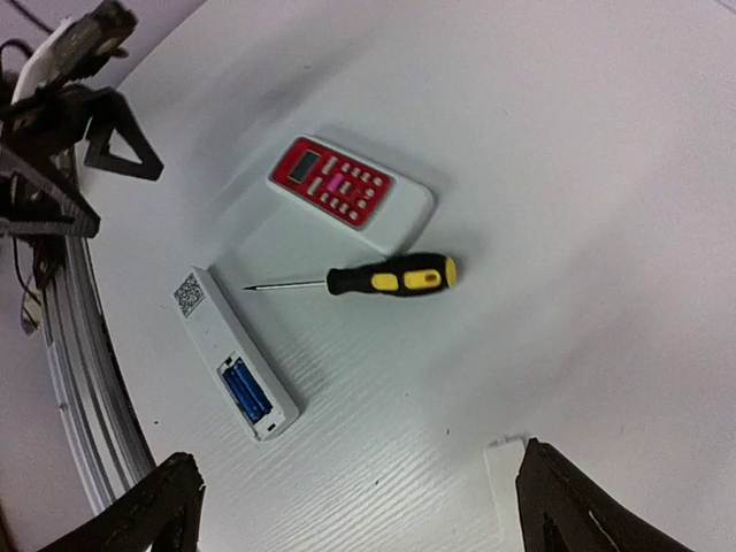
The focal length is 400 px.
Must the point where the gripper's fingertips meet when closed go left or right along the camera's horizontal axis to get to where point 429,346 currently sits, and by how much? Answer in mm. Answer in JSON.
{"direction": "right", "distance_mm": 44}

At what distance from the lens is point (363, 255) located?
0.901ft

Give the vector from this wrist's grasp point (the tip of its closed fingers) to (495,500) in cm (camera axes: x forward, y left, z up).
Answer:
(10.6, -8.1, -8.1)

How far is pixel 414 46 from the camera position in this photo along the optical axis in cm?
31.7

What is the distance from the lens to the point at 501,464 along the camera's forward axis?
205 mm

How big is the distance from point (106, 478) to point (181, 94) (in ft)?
1.47

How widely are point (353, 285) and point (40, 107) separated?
248mm

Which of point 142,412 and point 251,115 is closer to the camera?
point 142,412

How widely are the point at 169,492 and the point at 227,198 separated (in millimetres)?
299

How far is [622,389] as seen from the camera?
7.52 inches

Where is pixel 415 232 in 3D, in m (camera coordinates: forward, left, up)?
(0.259, -0.037, 0.029)

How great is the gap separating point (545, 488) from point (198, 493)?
0.09 m

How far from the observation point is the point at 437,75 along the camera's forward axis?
29.8 cm

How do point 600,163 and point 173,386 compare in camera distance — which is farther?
point 173,386

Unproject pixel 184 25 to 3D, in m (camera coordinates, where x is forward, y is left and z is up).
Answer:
(0.506, 0.282, 0.404)

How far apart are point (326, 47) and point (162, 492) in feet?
1.31

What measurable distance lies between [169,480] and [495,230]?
0.751 ft

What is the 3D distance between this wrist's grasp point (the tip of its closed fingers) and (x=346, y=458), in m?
0.16

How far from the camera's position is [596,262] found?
21.7 cm

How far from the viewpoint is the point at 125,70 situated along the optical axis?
518 mm

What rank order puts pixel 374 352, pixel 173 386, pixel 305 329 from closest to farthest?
pixel 374 352, pixel 305 329, pixel 173 386

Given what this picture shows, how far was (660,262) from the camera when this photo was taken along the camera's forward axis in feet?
0.66

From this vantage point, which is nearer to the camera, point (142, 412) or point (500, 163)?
point (500, 163)

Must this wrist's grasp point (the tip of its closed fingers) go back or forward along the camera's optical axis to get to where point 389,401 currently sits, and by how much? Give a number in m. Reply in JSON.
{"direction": "forward", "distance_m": 0.146}

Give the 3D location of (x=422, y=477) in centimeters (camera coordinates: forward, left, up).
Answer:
(21.9, -3.8, -12.3)

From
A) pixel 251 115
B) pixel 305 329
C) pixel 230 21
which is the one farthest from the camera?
pixel 230 21

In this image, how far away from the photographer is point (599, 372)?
199 mm
